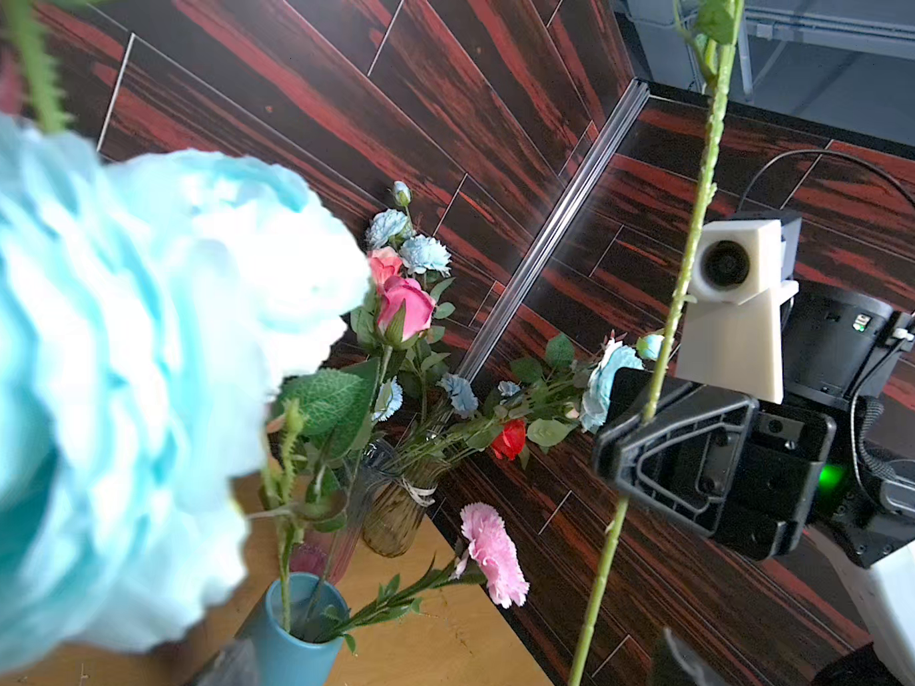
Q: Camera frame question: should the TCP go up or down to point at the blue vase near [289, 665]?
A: down
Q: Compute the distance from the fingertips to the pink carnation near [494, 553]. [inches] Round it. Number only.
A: 9
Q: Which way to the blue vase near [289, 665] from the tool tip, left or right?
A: left
